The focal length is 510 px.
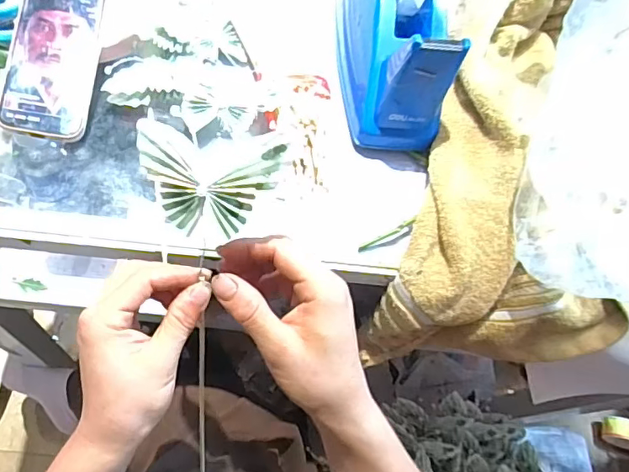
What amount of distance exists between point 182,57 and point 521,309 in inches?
13.65

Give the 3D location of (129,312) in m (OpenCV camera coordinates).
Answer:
(-0.109, 0.045, 0.284)

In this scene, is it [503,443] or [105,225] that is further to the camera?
[503,443]

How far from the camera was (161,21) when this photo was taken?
45.0cm

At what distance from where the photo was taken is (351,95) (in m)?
0.484

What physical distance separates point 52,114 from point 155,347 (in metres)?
0.240

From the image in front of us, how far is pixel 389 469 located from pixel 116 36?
0.406 meters

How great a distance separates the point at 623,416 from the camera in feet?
4.151

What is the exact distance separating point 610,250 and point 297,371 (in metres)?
0.296

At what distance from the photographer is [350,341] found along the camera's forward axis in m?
0.302

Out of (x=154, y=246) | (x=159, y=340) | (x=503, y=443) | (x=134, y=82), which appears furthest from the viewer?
(x=503, y=443)

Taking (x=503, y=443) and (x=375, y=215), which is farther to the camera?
(x=503, y=443)

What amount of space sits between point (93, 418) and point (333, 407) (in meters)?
0.140

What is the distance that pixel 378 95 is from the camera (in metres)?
0.446

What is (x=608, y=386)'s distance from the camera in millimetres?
501

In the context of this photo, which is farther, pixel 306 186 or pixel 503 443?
pixel 503 443

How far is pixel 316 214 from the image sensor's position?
0.438 m

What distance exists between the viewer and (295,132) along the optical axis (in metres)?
0.447

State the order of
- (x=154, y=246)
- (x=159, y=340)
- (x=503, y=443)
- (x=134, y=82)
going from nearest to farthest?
(x=159, y=340)
(x=154, y=246)
(x=134, y=82)
(x=503, y=443)

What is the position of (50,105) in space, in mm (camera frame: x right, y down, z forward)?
(-224, -111, 403)

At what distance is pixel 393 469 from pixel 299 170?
243mm

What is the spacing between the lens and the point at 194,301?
306 mm

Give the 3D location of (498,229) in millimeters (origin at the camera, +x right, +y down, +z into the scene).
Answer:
(133, -4, 426)
